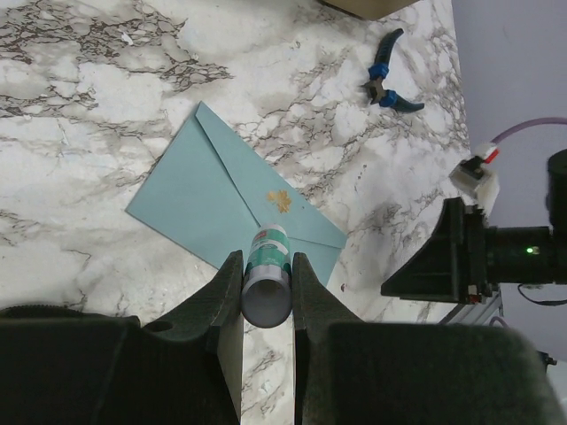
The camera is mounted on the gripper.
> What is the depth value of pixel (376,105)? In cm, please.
The distance from the camera to pixel (376,105) is 47.1 centimetres.
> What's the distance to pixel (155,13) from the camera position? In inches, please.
From the lens, pixel (155,13) is about 10.5 inches away.
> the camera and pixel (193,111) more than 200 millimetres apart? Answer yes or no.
Yes.
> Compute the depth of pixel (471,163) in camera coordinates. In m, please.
The depth of pixel (471,163) is 0.377 metres.
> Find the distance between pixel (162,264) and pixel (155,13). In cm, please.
The straight-line distance between pixel (162,264) and pixel (155,13) is 19.5 centimetres.
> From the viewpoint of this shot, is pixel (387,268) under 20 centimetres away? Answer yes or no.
No.
